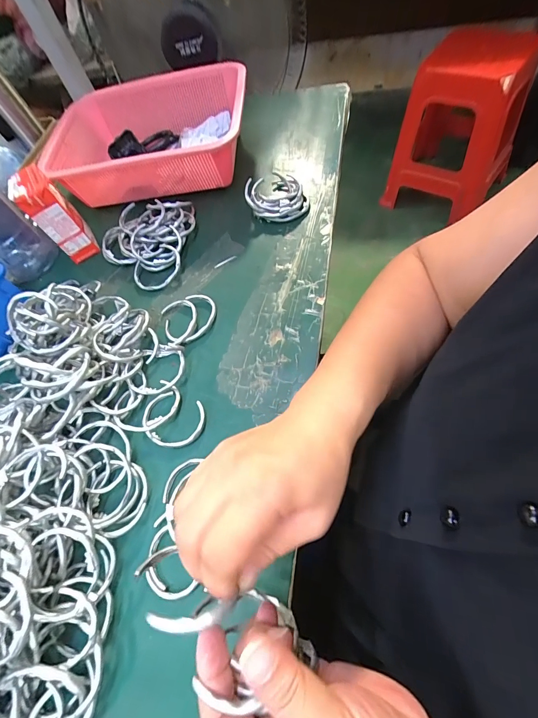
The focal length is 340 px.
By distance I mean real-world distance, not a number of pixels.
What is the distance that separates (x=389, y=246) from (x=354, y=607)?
123.0 centimetres

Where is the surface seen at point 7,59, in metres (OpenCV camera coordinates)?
(-1.039, -1.189, 1.336)

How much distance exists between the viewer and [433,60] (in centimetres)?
108.8

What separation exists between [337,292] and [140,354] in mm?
936

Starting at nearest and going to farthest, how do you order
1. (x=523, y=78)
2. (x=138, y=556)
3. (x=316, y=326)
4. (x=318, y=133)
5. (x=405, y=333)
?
(x=405, y=333) < (x=138, y=556) < (x=316, y=326) < (x=318, y=133) < (x=523, y=78)

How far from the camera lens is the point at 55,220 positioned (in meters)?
0.431

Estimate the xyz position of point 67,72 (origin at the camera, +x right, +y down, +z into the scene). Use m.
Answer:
(-0.308, -0.437, 0.515)

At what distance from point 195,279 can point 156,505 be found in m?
0.266

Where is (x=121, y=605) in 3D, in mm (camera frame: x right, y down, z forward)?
(-123, 205, 279)

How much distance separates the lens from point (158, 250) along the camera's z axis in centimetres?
44.1

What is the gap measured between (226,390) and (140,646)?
0.219 meters

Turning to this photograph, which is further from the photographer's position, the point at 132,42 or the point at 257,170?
the point at 132,42

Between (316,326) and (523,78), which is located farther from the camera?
(523,78)

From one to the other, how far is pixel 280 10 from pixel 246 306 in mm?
475

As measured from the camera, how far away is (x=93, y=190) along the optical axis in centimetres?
49.0

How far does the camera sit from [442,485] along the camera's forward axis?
0.195 meters

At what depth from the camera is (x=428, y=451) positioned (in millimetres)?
207

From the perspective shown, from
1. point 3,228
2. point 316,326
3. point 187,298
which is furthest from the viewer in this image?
point 3,228

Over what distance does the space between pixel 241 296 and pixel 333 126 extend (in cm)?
33.3

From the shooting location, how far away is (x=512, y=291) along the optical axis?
19.0 centimetres

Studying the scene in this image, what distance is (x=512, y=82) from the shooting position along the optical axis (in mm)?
1029

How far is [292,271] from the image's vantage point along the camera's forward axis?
1.339ft

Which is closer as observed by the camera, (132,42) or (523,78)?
(132,42)
